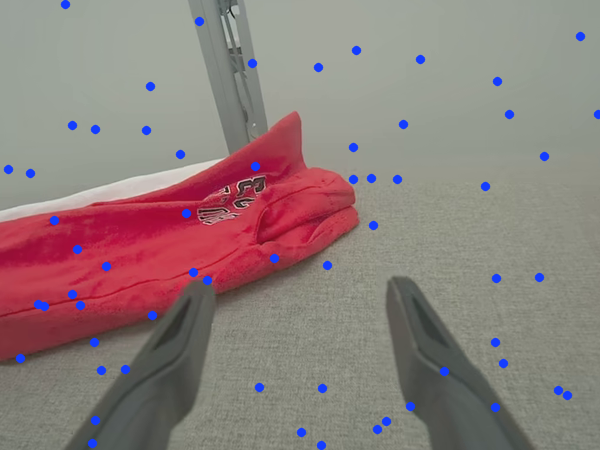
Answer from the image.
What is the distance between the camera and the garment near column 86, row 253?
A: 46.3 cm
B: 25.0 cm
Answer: B
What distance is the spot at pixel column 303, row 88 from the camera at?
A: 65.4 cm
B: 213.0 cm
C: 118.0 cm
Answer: A
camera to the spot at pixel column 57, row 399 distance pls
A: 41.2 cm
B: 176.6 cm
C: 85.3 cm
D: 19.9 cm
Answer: D
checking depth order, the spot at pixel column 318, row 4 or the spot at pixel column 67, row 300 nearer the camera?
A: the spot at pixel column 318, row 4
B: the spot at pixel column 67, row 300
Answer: B
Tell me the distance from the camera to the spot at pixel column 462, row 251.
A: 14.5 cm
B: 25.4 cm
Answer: B
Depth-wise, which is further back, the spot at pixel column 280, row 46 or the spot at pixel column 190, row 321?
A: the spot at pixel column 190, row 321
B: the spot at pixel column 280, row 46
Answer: B
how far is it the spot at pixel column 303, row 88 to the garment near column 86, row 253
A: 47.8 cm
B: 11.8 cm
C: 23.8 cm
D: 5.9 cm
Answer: A
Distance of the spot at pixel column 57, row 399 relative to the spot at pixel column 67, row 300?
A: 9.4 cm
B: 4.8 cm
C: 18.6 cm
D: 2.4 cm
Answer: B
